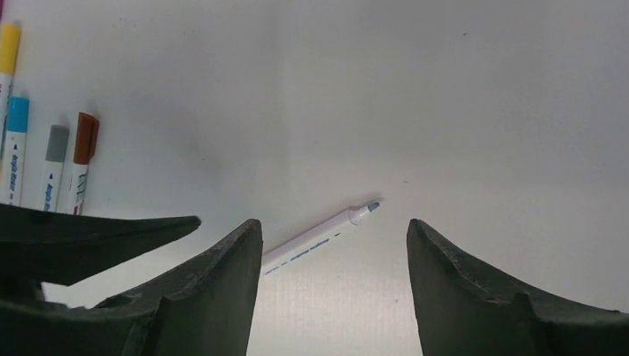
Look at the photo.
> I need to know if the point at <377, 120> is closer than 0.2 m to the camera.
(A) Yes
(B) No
(B)
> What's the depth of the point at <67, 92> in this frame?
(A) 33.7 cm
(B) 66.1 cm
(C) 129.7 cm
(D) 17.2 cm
(A)
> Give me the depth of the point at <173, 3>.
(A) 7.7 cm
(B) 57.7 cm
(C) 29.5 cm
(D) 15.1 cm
(C)
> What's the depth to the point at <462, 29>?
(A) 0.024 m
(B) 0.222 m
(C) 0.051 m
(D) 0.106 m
(B)
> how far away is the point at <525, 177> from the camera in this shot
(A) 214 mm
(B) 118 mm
(A)
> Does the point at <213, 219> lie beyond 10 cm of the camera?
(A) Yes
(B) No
(A)
